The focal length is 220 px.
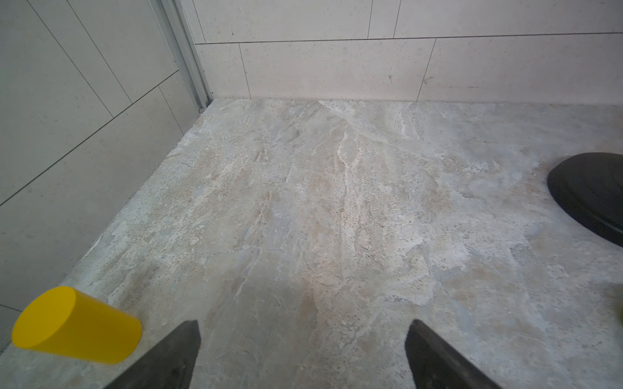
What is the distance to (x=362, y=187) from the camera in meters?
0.235

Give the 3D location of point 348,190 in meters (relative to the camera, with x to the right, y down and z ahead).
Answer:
(0.049, -0.013, 0.233)

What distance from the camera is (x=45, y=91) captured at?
0.218 metres

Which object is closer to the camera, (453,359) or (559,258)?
(453,359)

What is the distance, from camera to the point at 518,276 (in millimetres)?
167

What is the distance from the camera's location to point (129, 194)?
0.303 meters

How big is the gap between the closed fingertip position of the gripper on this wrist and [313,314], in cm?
6.9

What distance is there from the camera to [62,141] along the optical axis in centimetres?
23.7

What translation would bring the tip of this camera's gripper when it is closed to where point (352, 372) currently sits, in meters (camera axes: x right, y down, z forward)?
(0.031, 0.049, 0.041)

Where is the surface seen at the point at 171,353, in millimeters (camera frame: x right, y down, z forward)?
(-43, 45, 71)

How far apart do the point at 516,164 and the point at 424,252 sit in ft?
0.548

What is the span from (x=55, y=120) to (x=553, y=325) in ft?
1.526

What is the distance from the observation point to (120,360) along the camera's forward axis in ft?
0.486

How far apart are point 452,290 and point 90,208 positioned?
0.384 m

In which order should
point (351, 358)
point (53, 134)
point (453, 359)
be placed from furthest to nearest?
point (53, 134)
point (351, 358)
point (453, 359)

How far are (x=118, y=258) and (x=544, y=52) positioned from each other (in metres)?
0.574

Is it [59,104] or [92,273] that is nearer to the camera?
[92,273]

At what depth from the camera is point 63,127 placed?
0.236 meters

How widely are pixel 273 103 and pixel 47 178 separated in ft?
0.970

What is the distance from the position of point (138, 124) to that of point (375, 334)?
0.379 meters

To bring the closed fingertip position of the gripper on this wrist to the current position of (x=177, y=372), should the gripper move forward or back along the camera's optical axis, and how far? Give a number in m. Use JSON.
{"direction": "back", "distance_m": 0.021}

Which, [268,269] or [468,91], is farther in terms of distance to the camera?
[468,91]

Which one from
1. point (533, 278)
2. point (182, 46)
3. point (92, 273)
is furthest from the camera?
point (182, 46)

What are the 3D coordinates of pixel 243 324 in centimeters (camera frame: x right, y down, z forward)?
(-4.3, 8.2, 15.8)

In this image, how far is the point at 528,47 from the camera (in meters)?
0.304

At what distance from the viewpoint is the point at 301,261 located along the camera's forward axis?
0.610ft

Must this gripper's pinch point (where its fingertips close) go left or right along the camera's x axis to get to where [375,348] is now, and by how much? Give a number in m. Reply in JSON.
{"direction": "right", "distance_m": 0.049}
